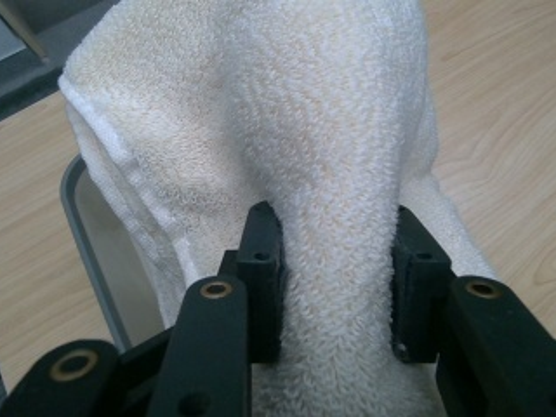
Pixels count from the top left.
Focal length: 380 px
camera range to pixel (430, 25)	43.4cm
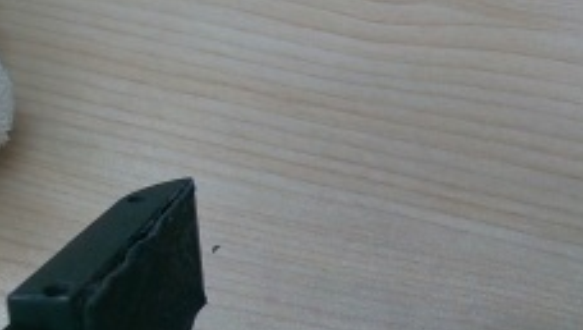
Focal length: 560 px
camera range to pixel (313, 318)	12.4cm
